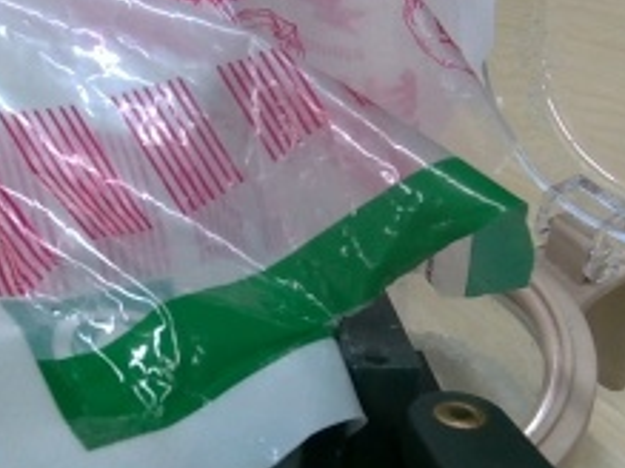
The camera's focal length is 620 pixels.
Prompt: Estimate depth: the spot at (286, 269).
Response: The spot at (286, 269) sits about 3.3 in away.

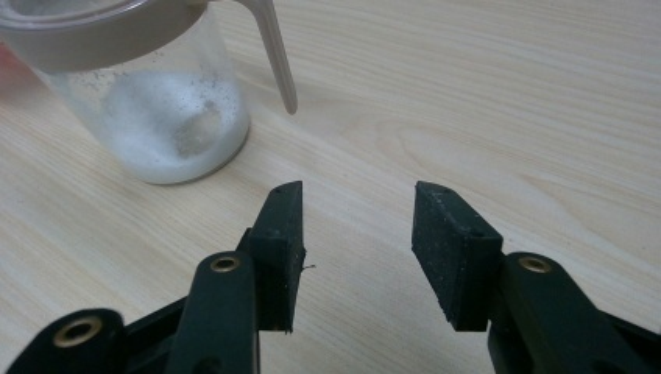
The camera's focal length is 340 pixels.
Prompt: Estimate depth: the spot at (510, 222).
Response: The spot at (510, 222) sits about 6.4 in away.

